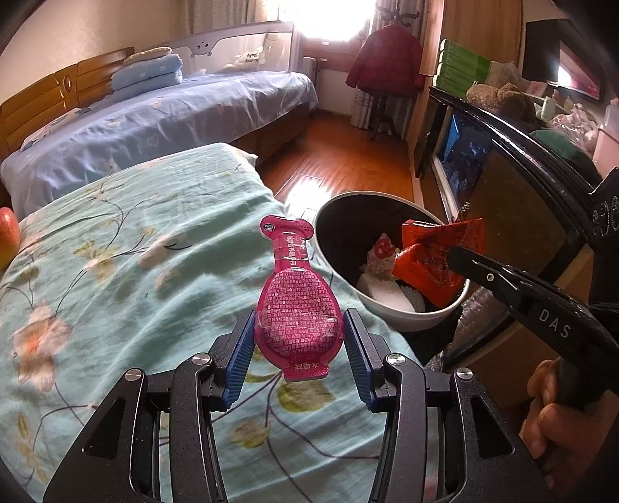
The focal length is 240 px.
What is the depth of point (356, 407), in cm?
11.7
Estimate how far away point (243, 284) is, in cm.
18.2
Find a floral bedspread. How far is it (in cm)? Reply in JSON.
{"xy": [116, 271], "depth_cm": 17.7}
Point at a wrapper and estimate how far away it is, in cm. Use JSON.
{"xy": [434, 255], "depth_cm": 15.1}
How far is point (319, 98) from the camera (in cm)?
218.8
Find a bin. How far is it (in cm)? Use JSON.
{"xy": [391, 313], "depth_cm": 19.0}
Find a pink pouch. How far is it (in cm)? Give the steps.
Location: (297, 305)
Opposite edges: (259, 297), (337, 301)
Apparent size = √((337 - 259)² + (301 - 297)²) = 78 px
Actual size ≈ 3.9 cm
Depth = focal length × actual size / apparent size = 240 × 3.9 / 78 = 12.0 cm
